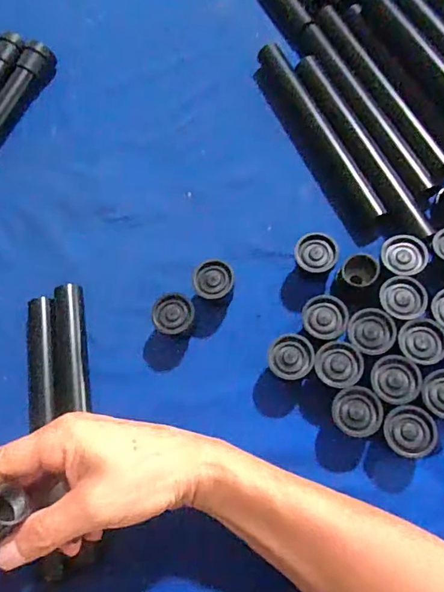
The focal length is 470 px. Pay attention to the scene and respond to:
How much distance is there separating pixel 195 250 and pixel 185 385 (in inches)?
5.00

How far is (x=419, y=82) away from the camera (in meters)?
0.430

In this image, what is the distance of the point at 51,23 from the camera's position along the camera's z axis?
0.555m

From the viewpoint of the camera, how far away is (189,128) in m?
0.488

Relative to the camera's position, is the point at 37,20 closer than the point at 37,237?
No

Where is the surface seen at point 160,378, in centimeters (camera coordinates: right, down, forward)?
(-5.2, 7.0, 39.6)

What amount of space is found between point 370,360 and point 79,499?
0.221 metres

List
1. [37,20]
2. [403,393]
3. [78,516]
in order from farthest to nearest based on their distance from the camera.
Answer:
1. [37,20]
2. [403,393]
3. [78,516]

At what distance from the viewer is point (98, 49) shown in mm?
532

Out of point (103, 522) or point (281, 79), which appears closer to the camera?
point (103, 522)

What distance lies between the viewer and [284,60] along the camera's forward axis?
1.522 ft

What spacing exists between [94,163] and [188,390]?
25.6 centimetres

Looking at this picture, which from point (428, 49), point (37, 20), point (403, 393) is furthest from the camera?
point (37, 20)

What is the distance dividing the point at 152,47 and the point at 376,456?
18.84 inches

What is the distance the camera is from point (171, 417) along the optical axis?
382 mm

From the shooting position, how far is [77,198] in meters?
0.469

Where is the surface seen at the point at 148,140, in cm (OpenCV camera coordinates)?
(-7.7, -16.2, 48.8)

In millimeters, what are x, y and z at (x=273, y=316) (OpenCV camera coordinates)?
(44, 18, 403)

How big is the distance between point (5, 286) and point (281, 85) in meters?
0.332

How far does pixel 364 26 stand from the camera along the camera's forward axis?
1.507ft

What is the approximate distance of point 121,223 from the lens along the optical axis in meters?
0.455

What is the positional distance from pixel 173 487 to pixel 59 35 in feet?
1.699
